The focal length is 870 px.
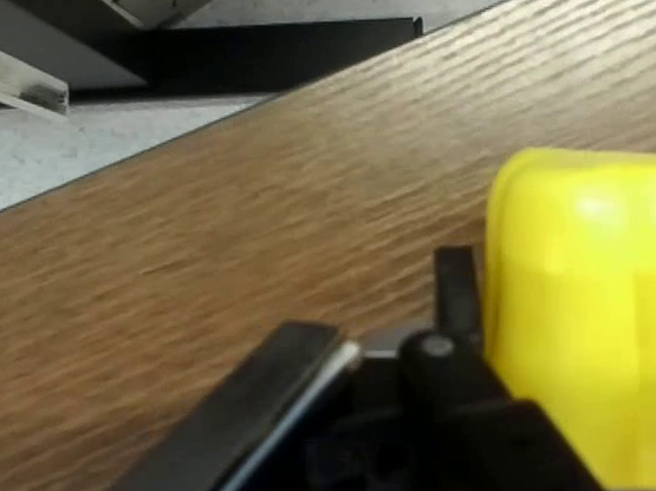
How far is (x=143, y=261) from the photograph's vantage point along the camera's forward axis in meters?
0.217

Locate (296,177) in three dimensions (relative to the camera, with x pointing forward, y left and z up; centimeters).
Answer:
(21.3, 0.7, 1.7)

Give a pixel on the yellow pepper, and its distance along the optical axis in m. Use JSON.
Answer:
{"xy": [616, 347], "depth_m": 0.145}

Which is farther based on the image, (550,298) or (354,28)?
(354,28)

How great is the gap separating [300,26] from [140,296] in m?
0.660

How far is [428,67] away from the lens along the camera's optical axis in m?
0.208

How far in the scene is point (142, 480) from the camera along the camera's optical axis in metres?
0.100

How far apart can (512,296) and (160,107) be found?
790 millimetres

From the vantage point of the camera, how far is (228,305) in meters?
0.215

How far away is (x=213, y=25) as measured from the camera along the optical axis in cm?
89.0

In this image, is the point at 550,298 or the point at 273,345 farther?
the point at 550,298

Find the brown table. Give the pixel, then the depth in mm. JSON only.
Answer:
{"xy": [226, 253], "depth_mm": 215}

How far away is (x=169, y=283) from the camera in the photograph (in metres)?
0.216

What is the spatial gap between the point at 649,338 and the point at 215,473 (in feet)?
0.267

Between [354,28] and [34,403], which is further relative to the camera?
[354,28]

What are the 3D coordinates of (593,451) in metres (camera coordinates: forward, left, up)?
(0.147, -0.046, -0.036)

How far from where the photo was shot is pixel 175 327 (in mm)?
216

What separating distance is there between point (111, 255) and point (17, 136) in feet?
2.483

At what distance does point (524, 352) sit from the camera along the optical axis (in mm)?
150
